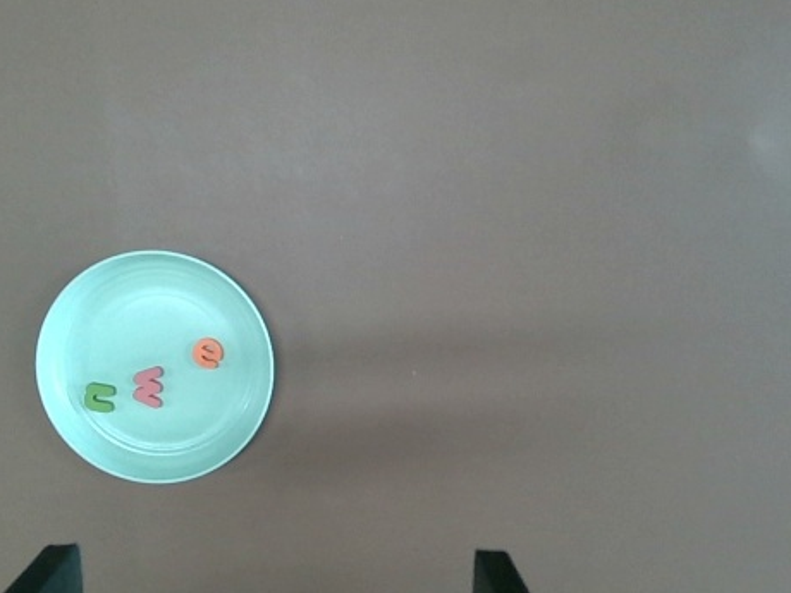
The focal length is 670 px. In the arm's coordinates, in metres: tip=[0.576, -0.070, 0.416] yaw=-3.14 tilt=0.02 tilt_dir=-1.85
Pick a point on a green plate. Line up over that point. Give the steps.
Green plate: pixel (145, 301)
Spot straight below the gripper: (308, 341)
Gap right in the image ≈ -0.139 m
Gap up in the image ≈ 0.037 m
Image right, in the arm's axes = (cos(yaw), sin(yaw)) = (cos(-3.14), sin(-3.14)) = (-1.000, -0.002)
Image up, in the arm's axes = (-sin(yaw), cos(yaw)) = (0.002, -1.000)
Move = gap right × image right + gap up × image up = -0.139 × (-1.000, -0.002) + 0.037 × (0.002, -1.000) = (0.139, -0.037) m
Goal = tip + move = (0.576, -0.070) + (0.139, -0.037) = (0.715, -0.107) m
Distance to move = √(0.139² + (-0.037)²) = 0.144 m
Lined up before the move (within 0.02 m)? 0.144 ≥ 0.02, so no
